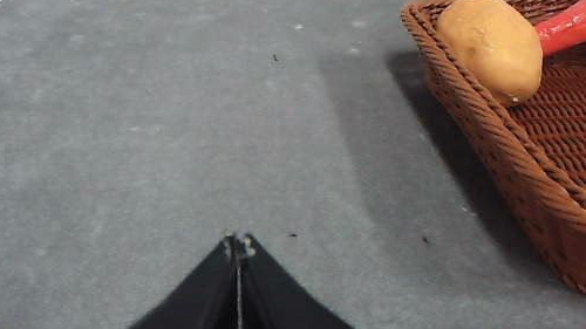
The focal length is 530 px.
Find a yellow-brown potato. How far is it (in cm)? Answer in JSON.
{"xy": [485, 33], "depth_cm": 36.0}
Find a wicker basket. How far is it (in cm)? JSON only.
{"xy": [559, 152], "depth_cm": 33.8}
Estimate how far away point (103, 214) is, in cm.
32.1
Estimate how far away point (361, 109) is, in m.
0.414
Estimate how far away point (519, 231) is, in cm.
29.7
